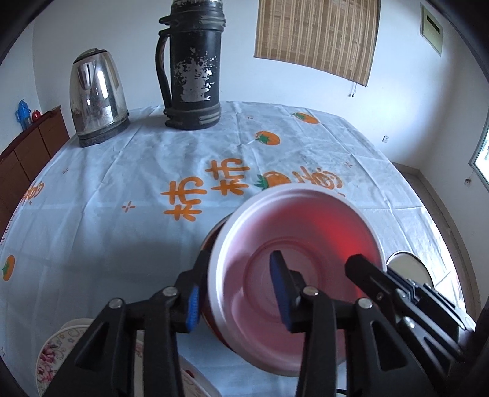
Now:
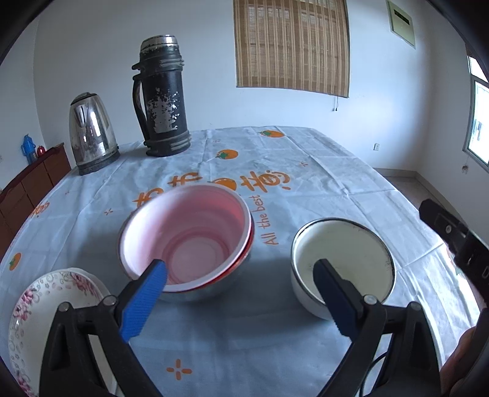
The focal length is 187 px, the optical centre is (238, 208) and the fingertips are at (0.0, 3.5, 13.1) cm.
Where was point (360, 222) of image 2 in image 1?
[402, 242]
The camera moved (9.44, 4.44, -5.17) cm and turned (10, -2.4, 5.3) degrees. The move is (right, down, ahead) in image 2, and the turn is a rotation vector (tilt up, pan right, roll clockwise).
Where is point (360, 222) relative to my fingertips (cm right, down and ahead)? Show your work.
Match in image 1: (402, 242)
Lens distortion: too large to triangulate
Estimated depth ≈ 24.4 cm
Right of the camera ≈ 18.8 cm
Down from the camera ≈ 2.1 cm
Offset = (right, down, depth) − fingertips = (18.8, 2.1, 24.4) − (0.0, 3.5, 13.1) = (18.8, -1.4, 11.3) cm
If I closed now, would that point be between the fingertips? no
